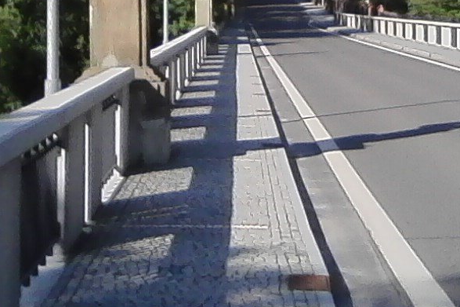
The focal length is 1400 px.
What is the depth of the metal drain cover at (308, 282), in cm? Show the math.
Endpoints: (285, 282), (330, 282)
True size ≈ 26.7 cm
Size in pixels = 330 − 285 = 45 px
Distance = focal length × true size ÷ size in pixels = 1400 × 26.7 ÷ 45 = 830.7 cm
